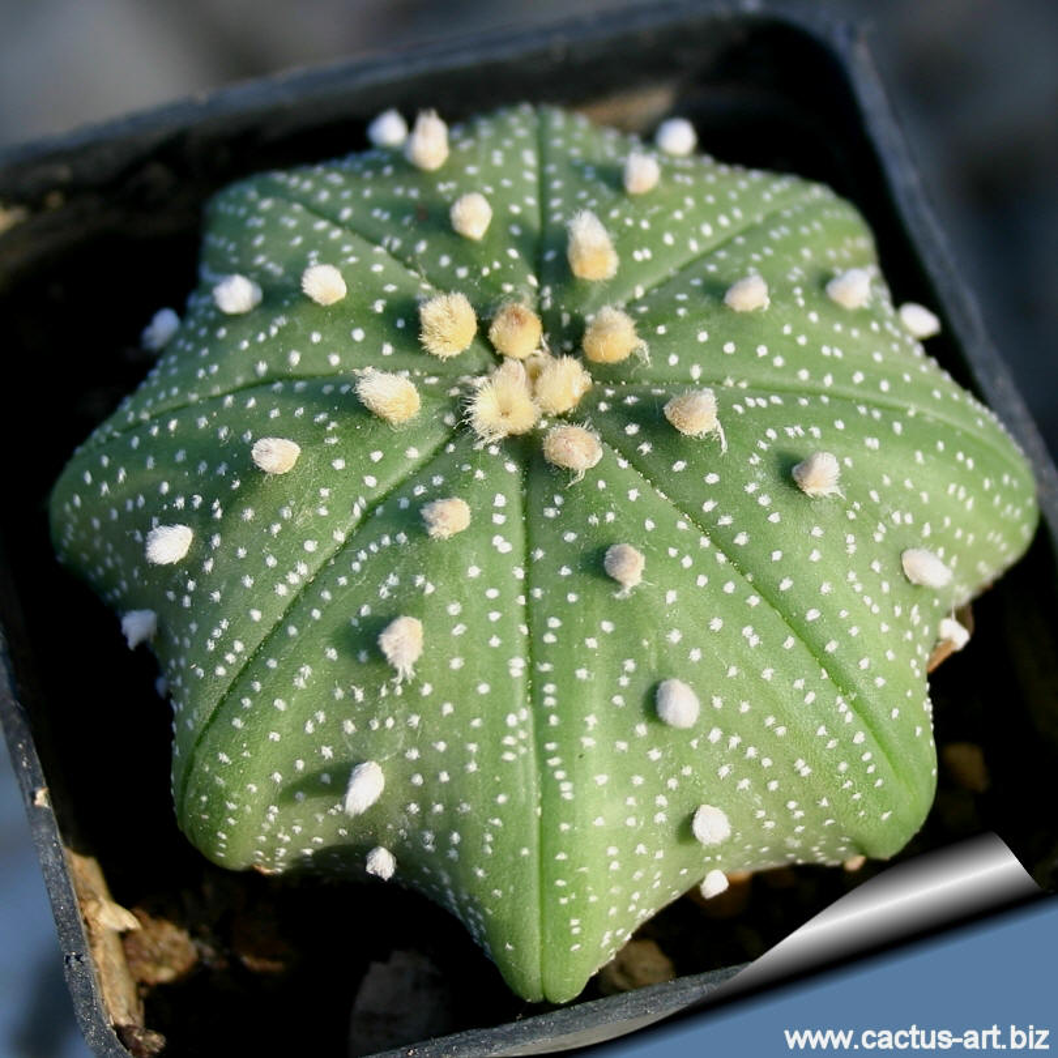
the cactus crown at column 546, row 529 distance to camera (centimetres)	9.6
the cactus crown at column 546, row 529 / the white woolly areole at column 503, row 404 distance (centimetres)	0.7
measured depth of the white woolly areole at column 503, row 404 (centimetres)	9.7
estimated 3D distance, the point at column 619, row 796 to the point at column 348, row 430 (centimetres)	2.4
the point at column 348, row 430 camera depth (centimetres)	9.8
